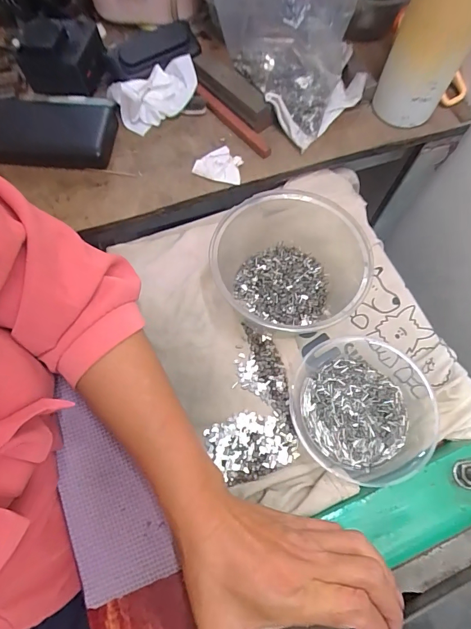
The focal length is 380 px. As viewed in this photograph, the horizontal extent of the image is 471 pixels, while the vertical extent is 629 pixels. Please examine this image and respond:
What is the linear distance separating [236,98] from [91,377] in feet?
1.127

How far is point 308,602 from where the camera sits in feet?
0.708

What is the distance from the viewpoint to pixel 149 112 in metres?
0.437

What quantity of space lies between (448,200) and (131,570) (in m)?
0.564

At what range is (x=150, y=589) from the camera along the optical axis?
323 mm

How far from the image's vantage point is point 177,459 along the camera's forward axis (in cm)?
26.0

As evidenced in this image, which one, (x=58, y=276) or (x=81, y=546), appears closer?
(x=58, y=276)

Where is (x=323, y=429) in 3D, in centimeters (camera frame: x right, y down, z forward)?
(7.7, 10.1, 33.7)

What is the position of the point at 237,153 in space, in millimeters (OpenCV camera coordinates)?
(2, -181, 432)

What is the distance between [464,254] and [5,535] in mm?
577

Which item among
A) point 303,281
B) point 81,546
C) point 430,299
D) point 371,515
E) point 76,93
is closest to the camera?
point 371,515

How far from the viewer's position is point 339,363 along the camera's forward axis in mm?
361

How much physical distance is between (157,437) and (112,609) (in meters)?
0.179

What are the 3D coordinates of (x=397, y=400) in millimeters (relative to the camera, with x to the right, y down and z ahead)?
(148, 79, 353)

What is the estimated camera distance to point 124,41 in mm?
495

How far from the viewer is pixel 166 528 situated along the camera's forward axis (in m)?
0.333

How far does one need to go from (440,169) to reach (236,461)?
0.453 metres

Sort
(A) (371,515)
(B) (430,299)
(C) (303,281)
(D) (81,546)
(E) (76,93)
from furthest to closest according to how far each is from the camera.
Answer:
(B) (430,299)
(E) (76,93)
(C) (303,281)
(D) (81,546)
(A) (371,515)

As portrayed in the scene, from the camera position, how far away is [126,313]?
0.306 m

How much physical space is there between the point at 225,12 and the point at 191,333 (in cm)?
35.3

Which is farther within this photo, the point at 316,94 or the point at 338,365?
the point at 316,94

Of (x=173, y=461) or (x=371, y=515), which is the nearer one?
(x=173, y=461)

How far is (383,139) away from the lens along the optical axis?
1.487ft
